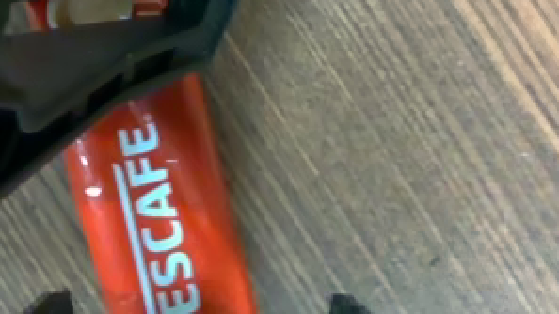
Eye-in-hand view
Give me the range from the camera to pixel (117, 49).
7.4 cm
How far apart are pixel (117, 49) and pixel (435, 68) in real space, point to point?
8.2 cm
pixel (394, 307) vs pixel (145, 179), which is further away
pixel (394, 307)
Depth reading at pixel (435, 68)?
13.6 cm
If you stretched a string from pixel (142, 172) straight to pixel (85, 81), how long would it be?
5.6 cm
